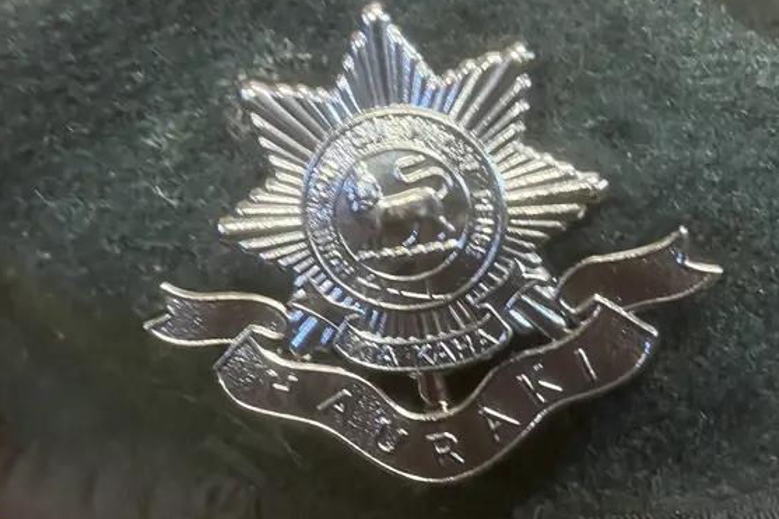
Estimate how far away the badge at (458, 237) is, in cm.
11.0
